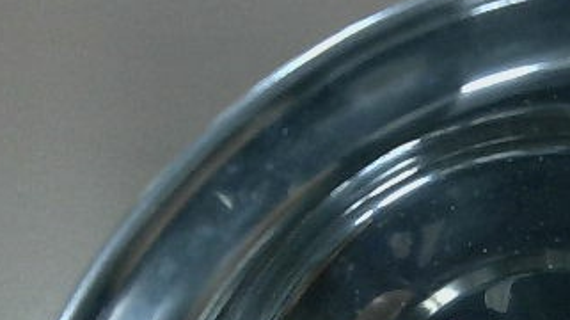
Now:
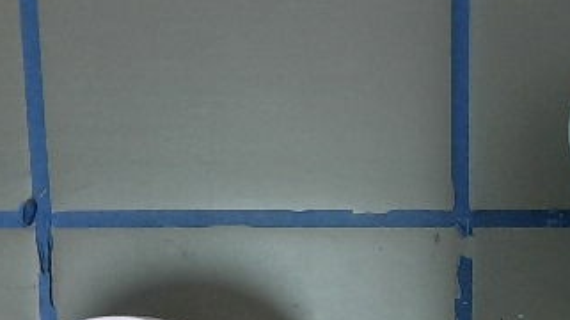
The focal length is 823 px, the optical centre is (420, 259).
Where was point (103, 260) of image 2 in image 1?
out of view
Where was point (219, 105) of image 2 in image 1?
out of view
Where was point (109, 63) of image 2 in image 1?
out of view
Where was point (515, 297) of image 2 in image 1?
out of view
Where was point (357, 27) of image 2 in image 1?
out of view
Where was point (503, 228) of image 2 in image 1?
out of view
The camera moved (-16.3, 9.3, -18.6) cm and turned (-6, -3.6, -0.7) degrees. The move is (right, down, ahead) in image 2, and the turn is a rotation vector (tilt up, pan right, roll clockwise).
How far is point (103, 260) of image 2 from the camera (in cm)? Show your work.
Match in image 1: out of view, so can't triangulate
Estimated depth ≈ 47.0 cm
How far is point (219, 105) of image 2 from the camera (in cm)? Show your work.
Match in image 1: out of view, so can't triangulate
Estimated depth ≈ 45.9 cm
